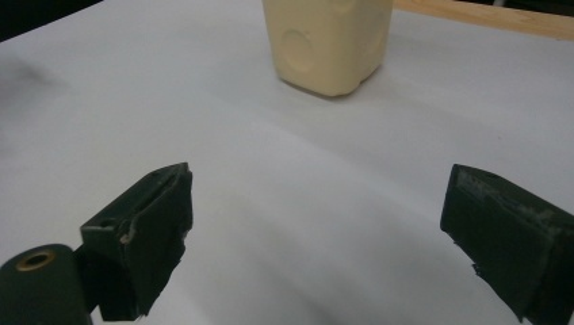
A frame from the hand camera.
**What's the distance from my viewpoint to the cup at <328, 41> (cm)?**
20.4cm.

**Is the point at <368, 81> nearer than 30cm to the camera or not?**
yes

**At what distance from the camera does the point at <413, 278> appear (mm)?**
Maybe 149mm.

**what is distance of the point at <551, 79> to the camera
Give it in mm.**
Its depth is about 232mm.

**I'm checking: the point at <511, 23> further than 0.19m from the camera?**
yes

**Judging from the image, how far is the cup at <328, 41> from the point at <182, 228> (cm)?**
Just about 16.9cm.

